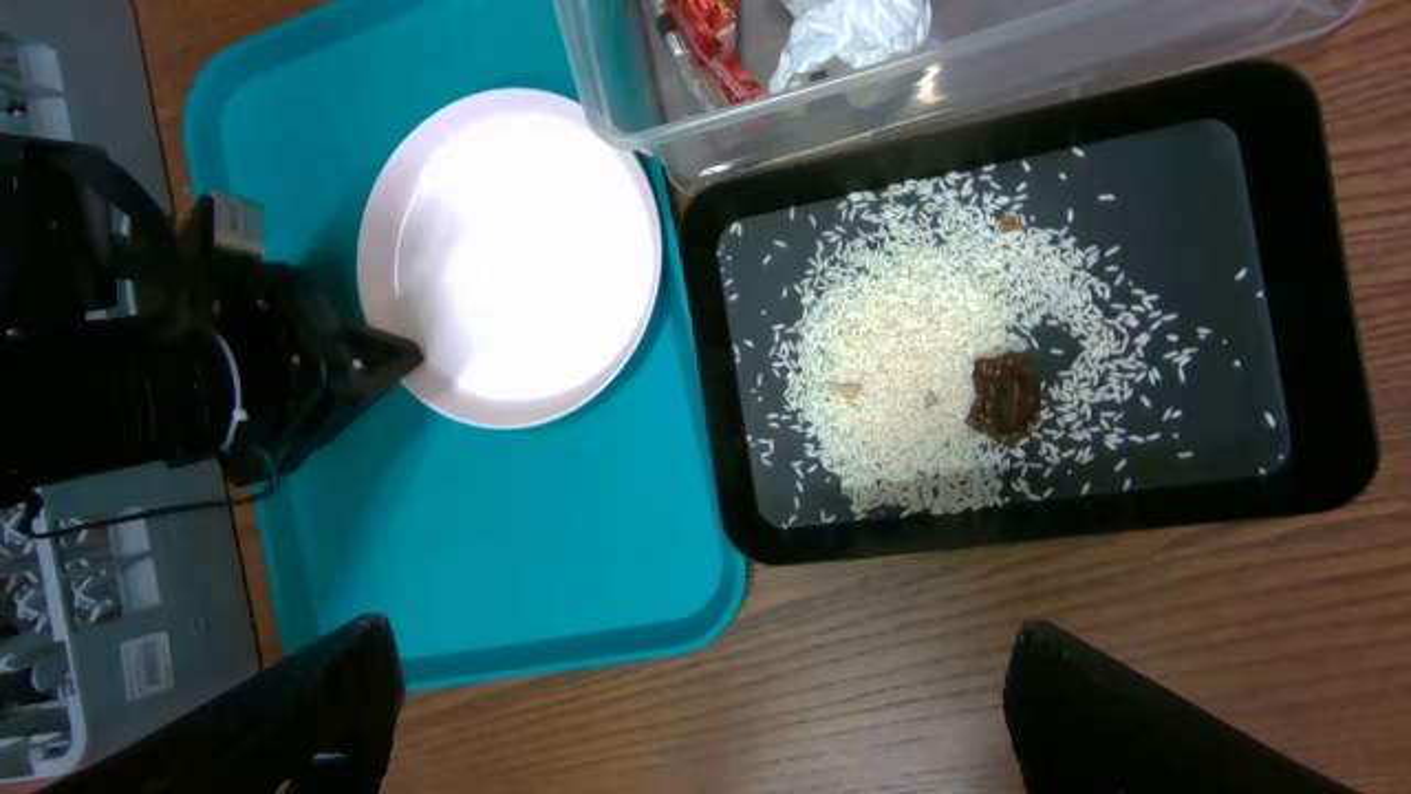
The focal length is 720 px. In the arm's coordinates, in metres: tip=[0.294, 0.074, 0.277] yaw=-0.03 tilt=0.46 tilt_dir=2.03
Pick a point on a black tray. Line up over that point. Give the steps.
Black tray: at (1262, 212)
Spot straight below the gripper: (825, 446)
Gap right in the picture ≈ 0.192 m
Gap up in the picture ≈ 0.111 m
Picture right, in the arm's axes = (cos(yaw), sin(yaw)) = (cos(-0.03), sin(-0.03)) = (1.000, -0.030)
Picture up, in the arm's axes = (-sin(yaw), cos(yaw)) = (0.030, 1.000)
Move = gap right × picture right + gap up × picture up = 0.192 × (1.000, -0.030) + 0.111 × (0.030, 1.000) = (0.195, 0.105) m
Target = tip + move = (0.294, 0.074) + (0.195, 0.105) = (0.489, 0.179) m
Distance to move = √(0.195² + 0.105²) = 0.221 m
Lined up before the move (within 0.02 m)? 0.221 ≥ 0.02, so no
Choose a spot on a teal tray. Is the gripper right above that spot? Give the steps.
Teal tray: at (532, 543)
Spot straight below the gripper: (825, 446)
Gap right in the picture ≈ -0.167 m
Gap up in the picture ≈ -0.062 m
Picture right, in the arm's axes = (cos(yaw), sin(yaw)) = (cos(-0.03), sin(-0.03)) = (1.000, -0.030)
Picture up, in the arm's axes = (-sin(yaw), cos(yaw)) = (0.030, 1.000)
Move = gap right × picture right + gap up × picture up = -0.167 × (1.000, -0.030) + (-0.062) × (0.030, 1.000) = (-0.169, -0.057) m
Target = tip + move = (0.294, 0.074) + (-0.169, -0.057) = (0.125, 0.017) m
Distance to move = √((-0.169)² + (-0.057)²) = 0.178 m
Lined up (within 0.02 m)? 0.178 ≥ 0.02, so no
